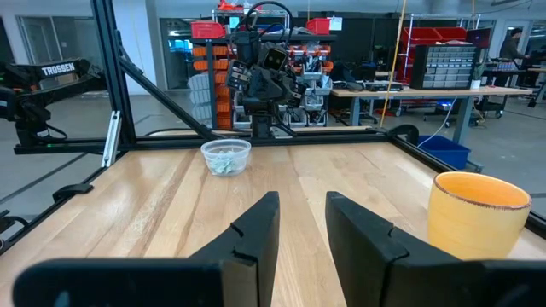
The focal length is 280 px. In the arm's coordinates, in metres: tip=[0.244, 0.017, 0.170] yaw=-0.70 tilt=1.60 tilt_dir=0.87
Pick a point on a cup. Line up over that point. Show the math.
Cup: at (479, 205)
Where the gripper would land: below the picture
Offset right in the picture: about 0.187 m
Offset up in the picture: about 0.138 m
Picture right, in the arm's axes = (cos(yaw), sin(yaw)) = (cos(-0.70), sin(-0.70)) = (0.765, -0.644)
Picture up, in the arm's axes = (-sin(yaw), cos(yaw)) = (0.644, 0.765)
Move = offset right * picture right + offset up * picture up = 0.187 * (0.765, -0.644) + 0.138 * (0.644, 0.765) = (0.232, -0.015) m
Target = tip + move = (0.244, 0.017) + (0.232, -0.015) = (0.476, 0.002) m
Length of the move = sqrt(0.232^2 + (-0.015)^2) = 0.232 m
Already lined up (within 0.02 m)? 0.232 >= 0.02, so no
